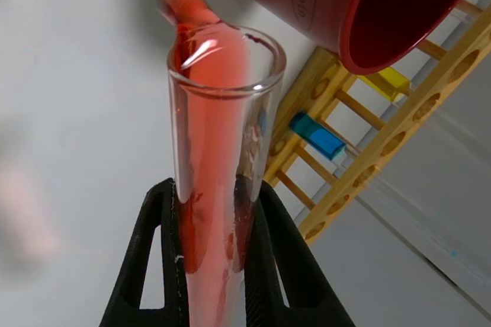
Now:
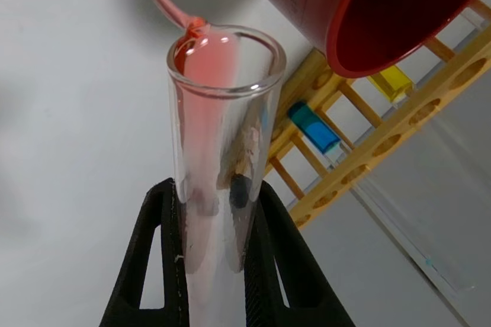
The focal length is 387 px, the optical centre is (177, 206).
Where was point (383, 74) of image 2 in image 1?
[382, 74]
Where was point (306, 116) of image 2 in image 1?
[308, 125]
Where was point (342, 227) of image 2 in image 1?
[351, 234]
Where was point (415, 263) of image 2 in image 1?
[430, 262]
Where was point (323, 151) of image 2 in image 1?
[330, 157]
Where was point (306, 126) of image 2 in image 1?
[309, 134]
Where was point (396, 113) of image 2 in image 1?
[397, 112]
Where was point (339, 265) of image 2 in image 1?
[354, 273]
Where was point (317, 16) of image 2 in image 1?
[328, 16]
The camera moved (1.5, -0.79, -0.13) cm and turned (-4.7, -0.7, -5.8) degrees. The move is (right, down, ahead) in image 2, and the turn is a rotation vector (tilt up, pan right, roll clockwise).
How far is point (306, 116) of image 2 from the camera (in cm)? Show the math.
Match in image 1: (308, 125)
Lens distortion: small
Without the rotation = (308, 125) rotated by (4.7, 0.7, 5.8) degrees = (325, 105)
Parallax in x = 325 - 306 = 19 px
Pixels from centre = 325 - 177 = 148 px
Depth = (focal length * move right - pixels from centre * move ahead) / parallax = (387 * 1.5 - 148 * (-0.13)) / 19 = (580.5 - (-19.24)) / 19 = 599.74 / 19 = 31.6 cm
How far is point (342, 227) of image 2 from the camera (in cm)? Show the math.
Match in image 1: (351, 234)
Lens distortion: small
Without the rotation = (351, 234) rotated by (4.7, 0.7, 5.8) degrees = (354, 220)
Parallax in x = 354 - 342 = 12 px
Pixels from centre = 354 - 177 = 177 px
Depth = (focal length * move right - pixels from centre * move ahead) / parallax = (387 * 1.5 - 177 * (-0.13)) / 12 = (580.5 - (-23.01)) / 12 = 603.51 / 12 = 50.3 cm
